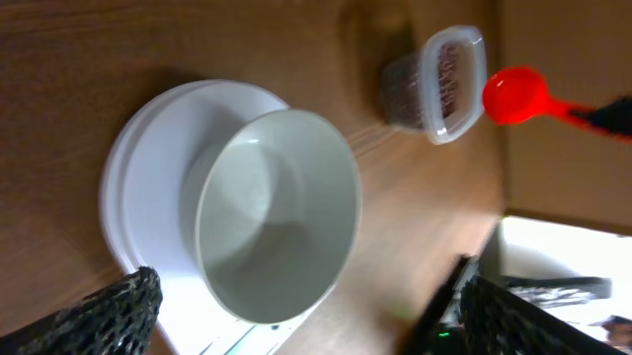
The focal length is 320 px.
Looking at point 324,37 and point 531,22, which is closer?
point 324,37

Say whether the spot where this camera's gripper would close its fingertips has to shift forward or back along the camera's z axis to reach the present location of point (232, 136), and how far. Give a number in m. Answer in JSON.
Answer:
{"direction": "forward", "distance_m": 0.050}

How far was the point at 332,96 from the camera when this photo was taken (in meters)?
0.324

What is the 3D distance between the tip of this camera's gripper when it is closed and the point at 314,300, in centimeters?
10.9

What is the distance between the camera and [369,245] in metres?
0.390

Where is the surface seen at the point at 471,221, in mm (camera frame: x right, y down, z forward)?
(323, 90, 663)

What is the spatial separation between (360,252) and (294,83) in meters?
0.209

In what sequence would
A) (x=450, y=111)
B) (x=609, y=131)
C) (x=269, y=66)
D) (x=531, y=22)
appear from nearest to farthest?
(x=269, y=66), (x=609, y=131), (x=450, y=111), (x=531, y=22)

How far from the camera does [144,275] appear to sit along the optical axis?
0.289ft

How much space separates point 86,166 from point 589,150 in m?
0.908

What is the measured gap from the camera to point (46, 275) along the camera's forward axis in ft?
0.555

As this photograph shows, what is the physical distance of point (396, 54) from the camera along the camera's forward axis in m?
0.406

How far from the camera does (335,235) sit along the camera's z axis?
227 millimetres

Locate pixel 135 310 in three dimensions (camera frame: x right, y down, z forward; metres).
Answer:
(-0.046, 0.034, 0.082)

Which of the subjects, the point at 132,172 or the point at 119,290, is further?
the point at 132,172

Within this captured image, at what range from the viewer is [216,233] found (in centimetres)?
19.5

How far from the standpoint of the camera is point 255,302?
186mm

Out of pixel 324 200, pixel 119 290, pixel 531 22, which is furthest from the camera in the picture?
pixel 531 22

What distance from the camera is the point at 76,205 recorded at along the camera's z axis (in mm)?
176

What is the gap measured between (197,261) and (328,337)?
0.840 ft

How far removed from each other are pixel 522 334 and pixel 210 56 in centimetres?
23.2

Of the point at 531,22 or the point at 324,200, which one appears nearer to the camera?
the point at 324,200

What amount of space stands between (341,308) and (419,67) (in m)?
0.273

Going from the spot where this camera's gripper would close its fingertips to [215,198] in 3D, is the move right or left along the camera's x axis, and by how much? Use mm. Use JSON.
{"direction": "left", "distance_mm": 59}

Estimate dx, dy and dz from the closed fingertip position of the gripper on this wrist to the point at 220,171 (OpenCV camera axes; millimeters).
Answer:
(-56, -38, 97)

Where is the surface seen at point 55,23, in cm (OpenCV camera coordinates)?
(-13.6, -8.1, 16.5)

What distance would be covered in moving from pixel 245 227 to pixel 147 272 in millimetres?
120
